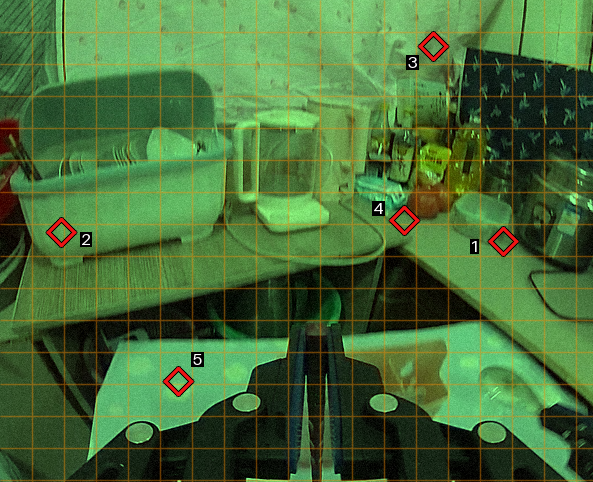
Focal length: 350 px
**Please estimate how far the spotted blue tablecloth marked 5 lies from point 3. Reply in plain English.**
The 3D distance between the spotted blue tablecloth marked 5 and point 3 comes to 120.4 centimetres.

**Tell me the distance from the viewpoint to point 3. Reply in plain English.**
The distance between the camera and point 3 comes out to 100.1 centimetres.

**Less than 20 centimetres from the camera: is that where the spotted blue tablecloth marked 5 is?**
No.

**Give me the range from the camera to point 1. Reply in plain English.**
The camera depth at point 1 is 80.8 centimetres.

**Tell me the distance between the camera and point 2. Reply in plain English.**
The distance between the lens and point 2 is 49.7 centimetres.

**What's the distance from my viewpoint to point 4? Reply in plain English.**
Point 4 appears at a camera distance of 87.1 centimetres.

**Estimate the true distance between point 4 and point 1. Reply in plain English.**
The segment joining point 4 and point 1 has a length of 27.8 centimetres.

